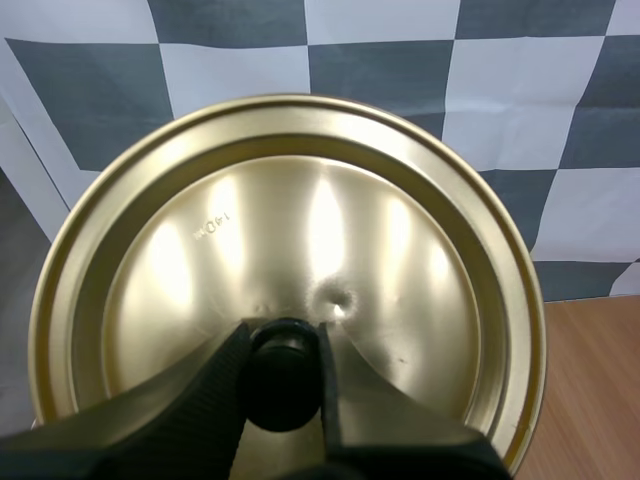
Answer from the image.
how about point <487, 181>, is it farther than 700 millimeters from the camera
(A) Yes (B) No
B
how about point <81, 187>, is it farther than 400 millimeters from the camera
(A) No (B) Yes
B
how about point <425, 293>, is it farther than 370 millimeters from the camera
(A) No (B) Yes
A
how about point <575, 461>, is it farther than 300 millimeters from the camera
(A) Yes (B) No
A
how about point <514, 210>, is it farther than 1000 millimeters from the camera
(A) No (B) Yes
A
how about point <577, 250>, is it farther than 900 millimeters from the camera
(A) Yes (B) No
B
